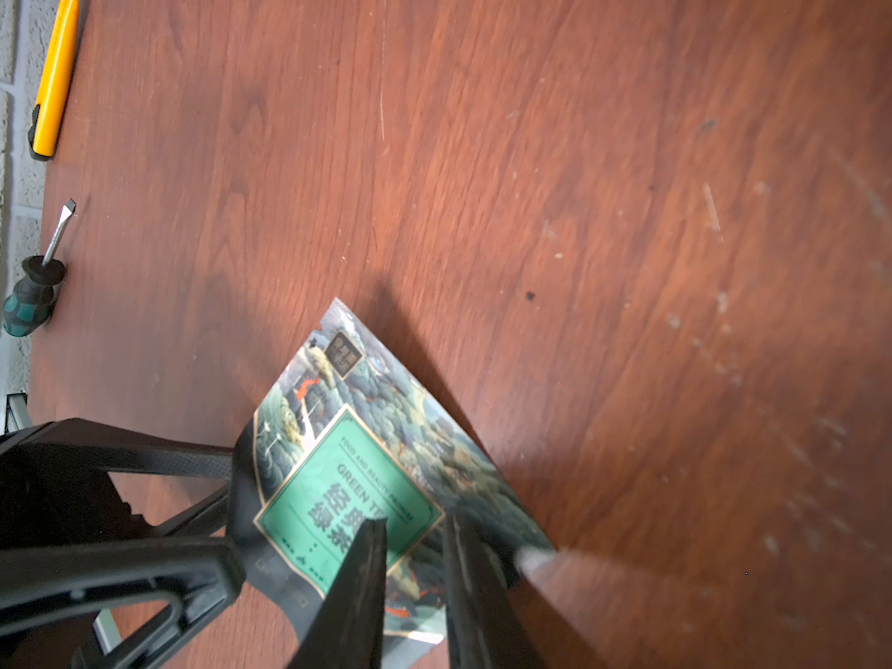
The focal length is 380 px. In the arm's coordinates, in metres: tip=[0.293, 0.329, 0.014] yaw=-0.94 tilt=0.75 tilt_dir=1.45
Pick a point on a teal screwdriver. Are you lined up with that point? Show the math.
Teal screwdriver: pixel (29, 305)
Going straight down, the gripper lands at: (425, 537)
Error right in the image ~ -0.411 m
Error up in the image ~ 0.072 m
Image right, in the arm's axes = (cos(yaw), sin(yaw)) = (cos(-0.94), sin(-0.94)) = (0.590, -0.808)
Image up, in the arm's axes = (-sin(yaw), cos(yaw)) = (0.808, 0.590)
Move = error right * image right + error up * image up = -0.411 * (0.590, -0.808) + 0.072 * (0.808, 0.590) = (-0.184, 0.375) m
Target = tip + move = (0.293, 0.329) + (-0.184, 0.375) = (0.109, 0.704) m
Length of the move = sqrt((-0.184)**2 + 0.375**2) = 0.418 m
Lined up (within 0.02 m)? 0.418 >= 0.02, so no
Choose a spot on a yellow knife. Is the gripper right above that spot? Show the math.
Yellow knife: pixel (54, 85)
Going straight down, the gripper lands at: (425, 537)
Error right in the image ~ -0.361 m
Error up in the image ~ 0.238 m
Image right, in the arm's axes = (cos(yaw), sin(yaw)) = (cos(-0.94), sin(-0.94)) = (0.590, -0.808)
Image up, in the arm's axes = (-sin(yaw), cos(yaw)) = (0.808, 0.590)
Move = error right * image right + error up * image up = -0.361 * (0.590, -0.808) + 0.238 * (0.808, 0.590) = (-0.021, 0.432) m
Target = tip + move = (0.293, 0.329) + (-0.021, 0.432) = (0.272, 0.761) m
Length of the move = sqrt((-0.021)**2 + 0.432**2) = 0.433 m
Lined up (within 0.02 m)? 0.433 >= 0.02, so no
